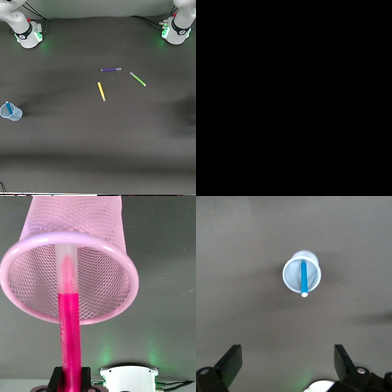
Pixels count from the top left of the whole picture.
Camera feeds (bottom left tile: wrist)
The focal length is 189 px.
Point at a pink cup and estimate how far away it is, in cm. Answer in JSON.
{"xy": [20, 293], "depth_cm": 13.9}
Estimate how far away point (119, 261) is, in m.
0.10
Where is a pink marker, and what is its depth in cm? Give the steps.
Position in the image: (69, 332)
Endpoints: (60, 328), (80, 327)
Size in the image = √((80 − 60)² + (328 − 327)²) = 20 px
Physical size ≈ 1.4 cm
Distance from the camera = focal length × physical size ÷ size in the image = 189 × 1.4 ÷ 20 = 13.2 cm
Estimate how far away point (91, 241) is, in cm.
9.1
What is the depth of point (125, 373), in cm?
55.9
